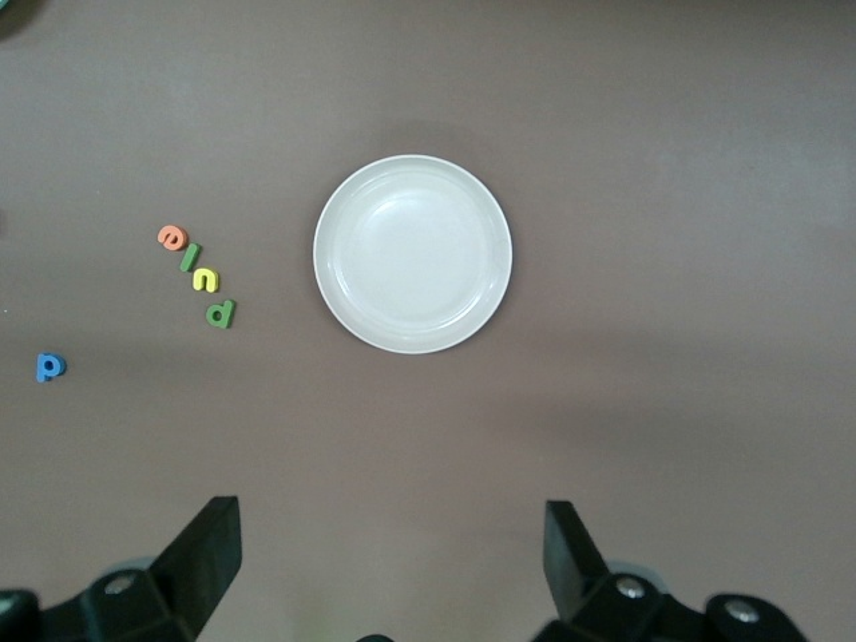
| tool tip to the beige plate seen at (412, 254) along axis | 39 cm |
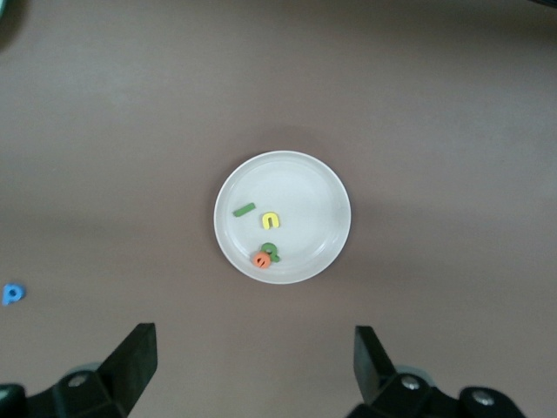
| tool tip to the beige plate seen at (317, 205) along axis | 35 cm |
